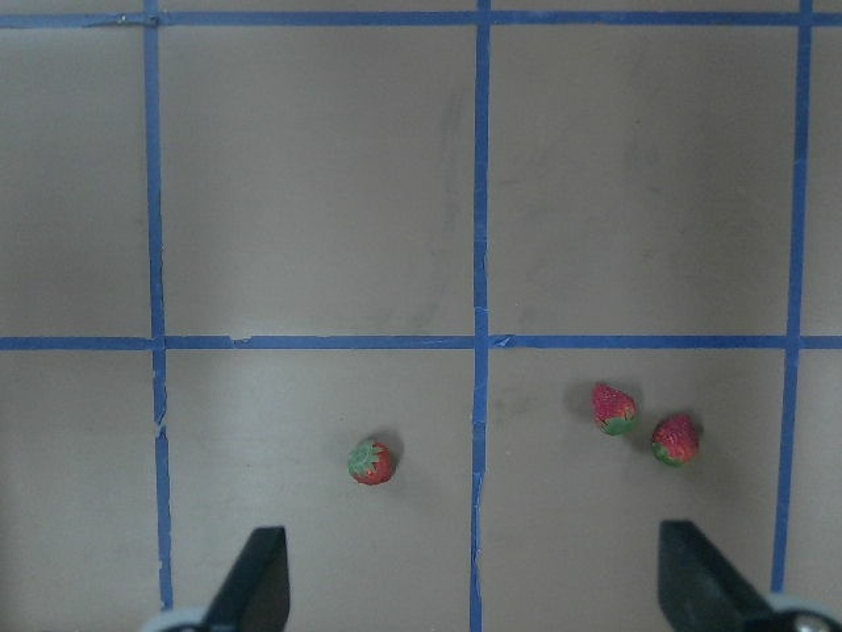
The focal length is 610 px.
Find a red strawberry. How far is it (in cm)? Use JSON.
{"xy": [615, 408], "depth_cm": 43.5}
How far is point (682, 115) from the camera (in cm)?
44.1
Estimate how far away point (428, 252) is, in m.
0.451
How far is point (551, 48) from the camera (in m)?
0.437
